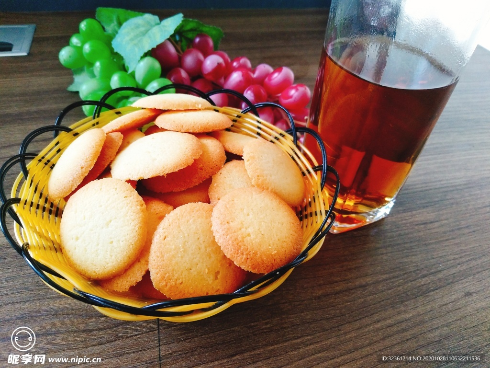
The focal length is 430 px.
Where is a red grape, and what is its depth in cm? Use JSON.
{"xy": [166, 55], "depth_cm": 32.1}
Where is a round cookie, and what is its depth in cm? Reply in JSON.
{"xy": [103, 228], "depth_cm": 20.6}
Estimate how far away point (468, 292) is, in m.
0.23
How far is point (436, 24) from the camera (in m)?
0.21
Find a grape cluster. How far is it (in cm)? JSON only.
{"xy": [182, 71], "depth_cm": 31.9}
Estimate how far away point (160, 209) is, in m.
0.23
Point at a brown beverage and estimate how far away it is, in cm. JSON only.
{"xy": [374, 118], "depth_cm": 22.4}
